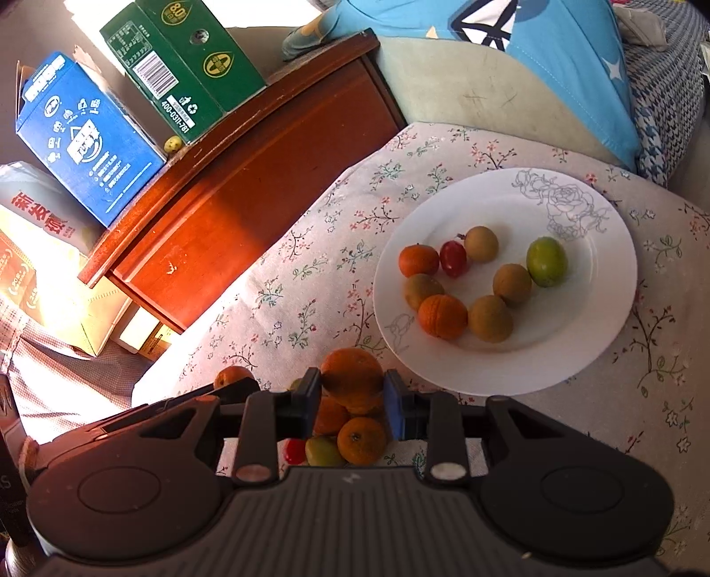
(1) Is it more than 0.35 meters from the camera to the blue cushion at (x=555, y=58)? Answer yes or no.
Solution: No.
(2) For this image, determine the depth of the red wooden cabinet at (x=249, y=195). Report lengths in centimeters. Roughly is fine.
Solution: 39 centimeters.
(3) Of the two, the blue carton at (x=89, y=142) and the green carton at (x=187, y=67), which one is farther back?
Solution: The blue carton.
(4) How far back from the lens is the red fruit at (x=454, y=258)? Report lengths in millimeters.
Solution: 234 millimeters.
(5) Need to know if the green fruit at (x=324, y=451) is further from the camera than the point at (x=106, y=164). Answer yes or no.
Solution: No.
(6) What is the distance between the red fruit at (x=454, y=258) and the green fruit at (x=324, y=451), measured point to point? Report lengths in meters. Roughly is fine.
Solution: 0.16 meters.
